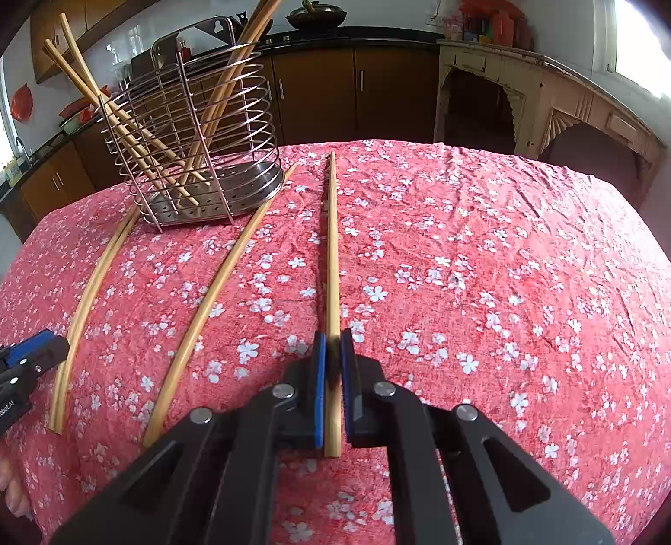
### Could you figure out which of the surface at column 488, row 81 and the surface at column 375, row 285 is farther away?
surface at column 488, row 81

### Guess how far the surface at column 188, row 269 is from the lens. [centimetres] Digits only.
17.0

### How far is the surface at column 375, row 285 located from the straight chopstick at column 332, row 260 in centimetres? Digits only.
3.1

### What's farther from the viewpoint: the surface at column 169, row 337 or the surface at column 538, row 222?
surface at column 538, row 222

